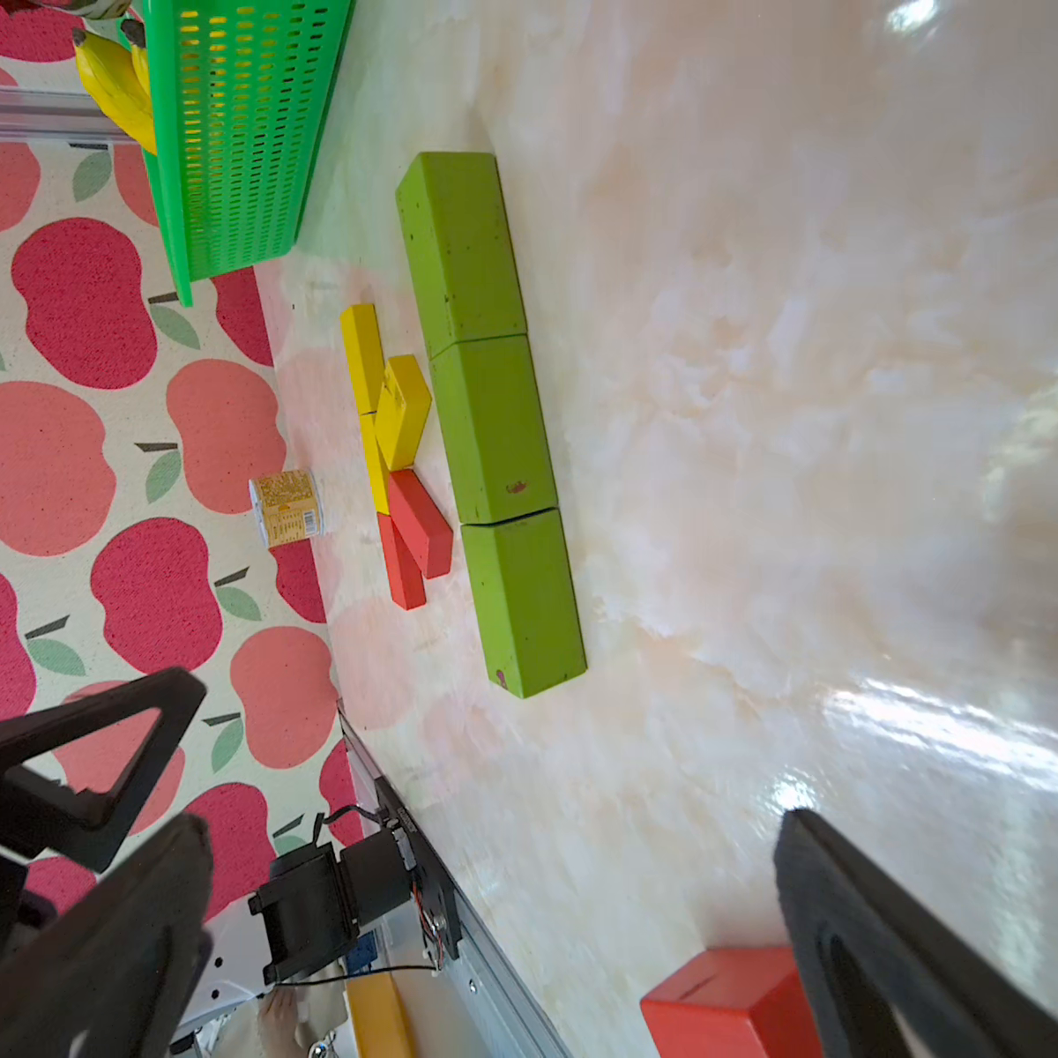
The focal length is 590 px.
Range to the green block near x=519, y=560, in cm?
21.4 cm
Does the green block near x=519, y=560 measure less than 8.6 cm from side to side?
yes
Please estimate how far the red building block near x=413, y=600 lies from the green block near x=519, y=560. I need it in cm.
18.1 cm
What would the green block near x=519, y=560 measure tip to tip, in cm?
5.9 cm
